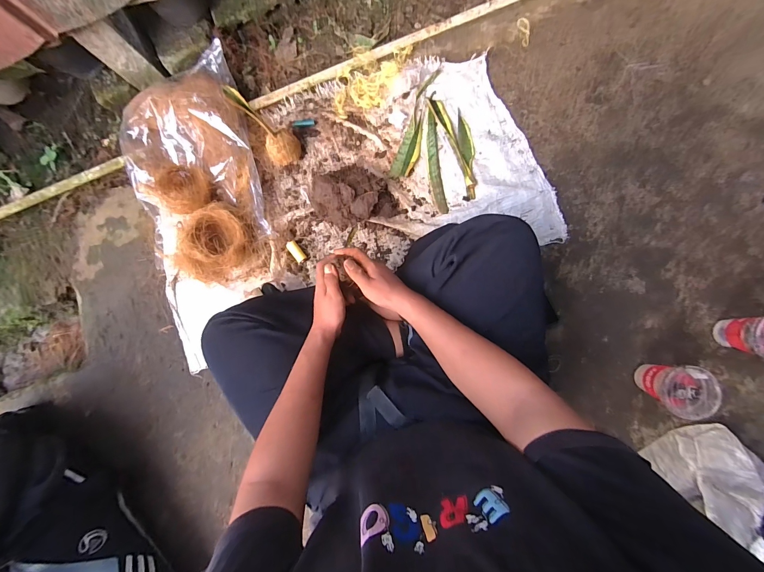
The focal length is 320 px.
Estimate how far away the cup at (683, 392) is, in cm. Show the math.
Endpoints: (636, 385), (721, 388)
Physical span ≈ 16.8 cm
Apparent span = √((721 − 636)² + (388 − 385)²) = 85 px
Depth = focal length × physical span / apparent span = 320 × 16.8 / 85 = 63.2 cm
